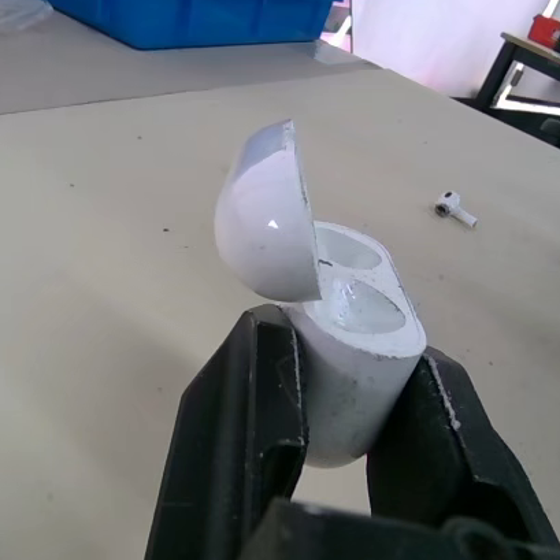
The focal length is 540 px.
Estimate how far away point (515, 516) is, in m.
0.061
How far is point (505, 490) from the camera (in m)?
0.062
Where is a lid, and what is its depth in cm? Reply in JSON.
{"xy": [264, 229], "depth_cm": 6.6}
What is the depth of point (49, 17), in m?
0.412
